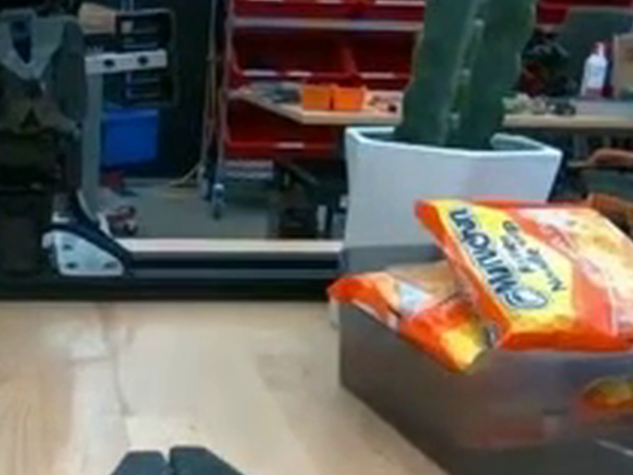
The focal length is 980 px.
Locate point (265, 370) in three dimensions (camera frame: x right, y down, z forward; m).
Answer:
(-0.034, 0.086, 0.642)

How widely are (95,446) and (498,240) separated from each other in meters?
0.244

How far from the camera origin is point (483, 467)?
512 mm

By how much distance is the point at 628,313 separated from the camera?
0.534 m

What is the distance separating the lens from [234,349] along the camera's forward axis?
0.673 meters

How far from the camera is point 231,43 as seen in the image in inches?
180.75

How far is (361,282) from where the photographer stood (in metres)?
0.601

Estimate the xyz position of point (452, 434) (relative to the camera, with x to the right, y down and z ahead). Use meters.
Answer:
(0.067, 0.101, 0.528)

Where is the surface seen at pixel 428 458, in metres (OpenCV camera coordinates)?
(0.057, 0.119, 0.548)

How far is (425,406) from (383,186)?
0.594 feet

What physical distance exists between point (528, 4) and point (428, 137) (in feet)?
0.333

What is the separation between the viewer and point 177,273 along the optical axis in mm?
776

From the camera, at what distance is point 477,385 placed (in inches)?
19.86

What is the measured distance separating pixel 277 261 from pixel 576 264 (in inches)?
12.35

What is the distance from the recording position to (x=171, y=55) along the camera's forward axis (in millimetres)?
592

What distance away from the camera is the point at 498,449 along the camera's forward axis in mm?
507
